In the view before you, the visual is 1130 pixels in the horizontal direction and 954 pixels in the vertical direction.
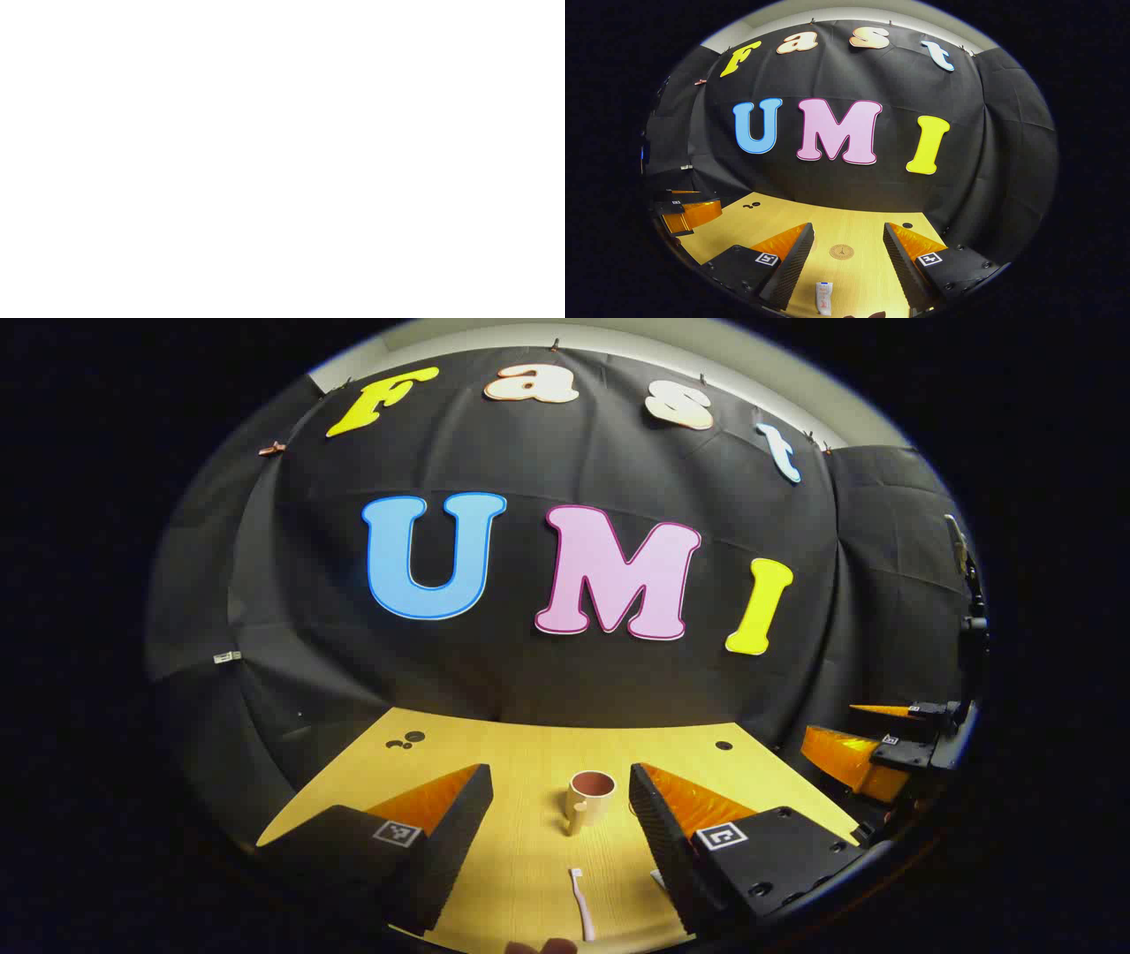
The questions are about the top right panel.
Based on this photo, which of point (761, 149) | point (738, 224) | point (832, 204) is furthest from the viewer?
point (832, 204)

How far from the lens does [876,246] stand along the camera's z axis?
447 millimetres

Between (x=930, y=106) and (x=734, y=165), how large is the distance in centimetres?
114.7

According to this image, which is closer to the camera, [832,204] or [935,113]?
[935,113]

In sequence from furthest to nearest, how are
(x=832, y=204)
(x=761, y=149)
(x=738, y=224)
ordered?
(x=832, y=204), (x=761, y=149), (x=738, y=224)

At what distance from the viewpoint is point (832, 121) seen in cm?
55.9

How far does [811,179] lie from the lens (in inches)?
26.53

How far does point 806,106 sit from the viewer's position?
1.772ft

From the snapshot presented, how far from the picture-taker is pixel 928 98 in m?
0.48

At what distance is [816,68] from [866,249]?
0.84 m

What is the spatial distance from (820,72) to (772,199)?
31.93 inches

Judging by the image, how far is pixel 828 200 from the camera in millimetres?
720

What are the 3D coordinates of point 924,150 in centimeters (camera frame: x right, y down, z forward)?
(34.7, -6.0, 56.8)

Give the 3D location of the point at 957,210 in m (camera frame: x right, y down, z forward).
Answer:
(0.688, 0.341, 0.651)

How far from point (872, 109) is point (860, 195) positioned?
452mm

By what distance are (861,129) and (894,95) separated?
21.9cm

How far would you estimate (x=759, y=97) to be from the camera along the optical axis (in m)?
0.52

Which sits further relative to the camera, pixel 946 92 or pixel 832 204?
pixel 832 204

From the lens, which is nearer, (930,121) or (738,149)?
(930,121)

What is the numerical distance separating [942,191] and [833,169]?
0.59 meters

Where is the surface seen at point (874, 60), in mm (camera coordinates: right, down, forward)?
(112, -486, 446)

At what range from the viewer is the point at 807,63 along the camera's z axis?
460 mm

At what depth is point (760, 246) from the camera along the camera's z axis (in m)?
0.08
